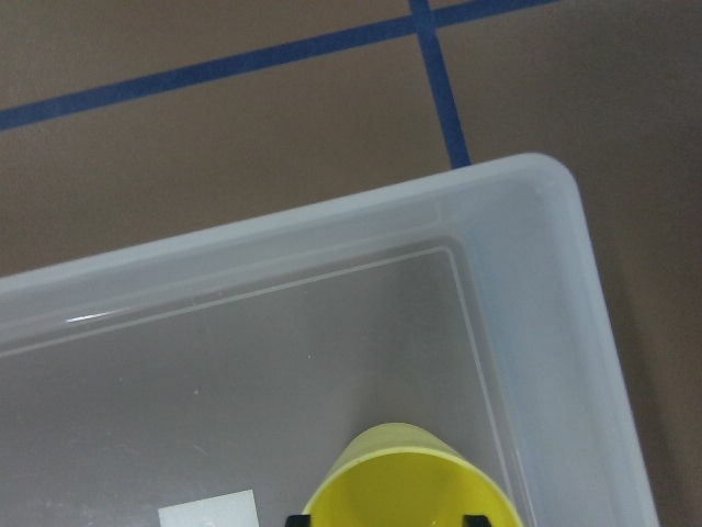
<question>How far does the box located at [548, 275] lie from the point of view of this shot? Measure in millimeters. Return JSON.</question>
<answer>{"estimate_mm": 172}</answer>
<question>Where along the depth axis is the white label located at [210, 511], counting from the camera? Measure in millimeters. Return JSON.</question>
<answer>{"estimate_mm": 240}</answer>
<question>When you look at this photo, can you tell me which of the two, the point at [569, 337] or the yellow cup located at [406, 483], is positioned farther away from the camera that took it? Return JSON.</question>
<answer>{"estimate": "yellow cup located at [406, 483]"}</answer>
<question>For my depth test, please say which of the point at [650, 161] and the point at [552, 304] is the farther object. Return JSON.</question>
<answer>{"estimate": "point at [650, 161]"}</answer>
